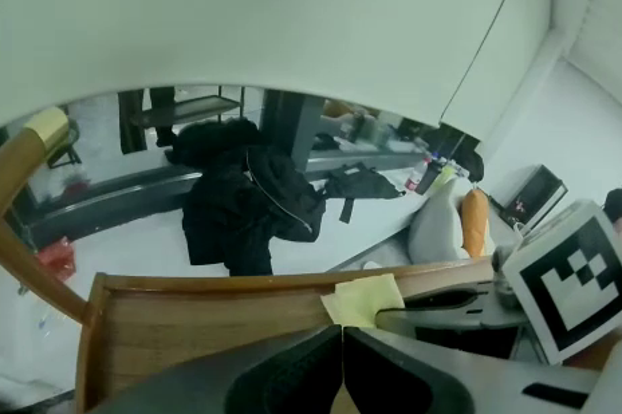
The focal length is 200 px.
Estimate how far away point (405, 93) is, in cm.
65.8
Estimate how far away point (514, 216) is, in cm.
256.4
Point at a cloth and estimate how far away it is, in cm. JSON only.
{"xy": [361, 296], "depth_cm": 18.6}
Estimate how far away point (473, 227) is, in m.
0.91
